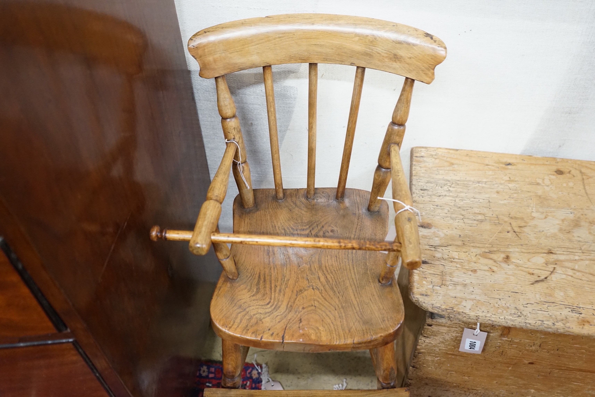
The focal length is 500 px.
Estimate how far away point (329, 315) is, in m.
0.752
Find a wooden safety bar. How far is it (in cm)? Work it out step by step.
Position in the image: (277, 240)
Opposite edges: (150, 233), (400, 247)
Apparent span = sqrt((400 - 150)^2 + (247 - 233)^2) = 250 px
True span: about 33.9 cm
Depth = focal length * true span / apparent span = 500 * 33.9 / 250 = 67.8 cm
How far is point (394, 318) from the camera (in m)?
0.745
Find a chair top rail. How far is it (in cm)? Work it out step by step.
Position in the image: (316, 44)
Opposite edges: (188, 42), (445, 47)
Apparent span = sqrt((445 - 188)^2 + (47 - 42)^2) = 257 px
True span: about 38.3 cm
Depth = focal length * true span / apparent span = 500 * 38.3 / 257 = 74.5 cm
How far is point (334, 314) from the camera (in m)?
0.753
